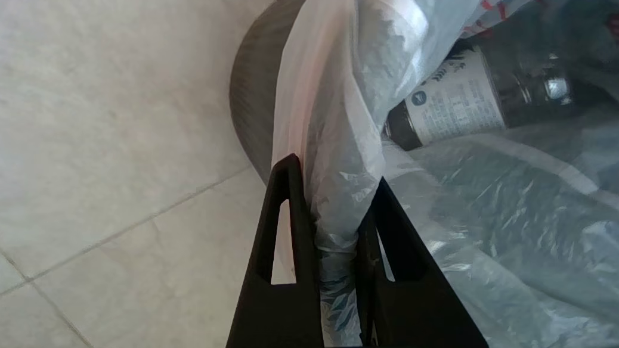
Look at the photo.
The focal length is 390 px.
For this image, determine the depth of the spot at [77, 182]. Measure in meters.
Approximately 0.329 m.
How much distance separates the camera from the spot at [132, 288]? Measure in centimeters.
Approximately 37.3 cm.
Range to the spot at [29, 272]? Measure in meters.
Approximately 0.330 m.
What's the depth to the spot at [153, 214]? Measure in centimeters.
Approximately 36.4 cm.
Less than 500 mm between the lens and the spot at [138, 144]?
Yep.
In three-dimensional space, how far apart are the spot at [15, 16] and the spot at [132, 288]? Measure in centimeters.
Approximately 25.4 cm.
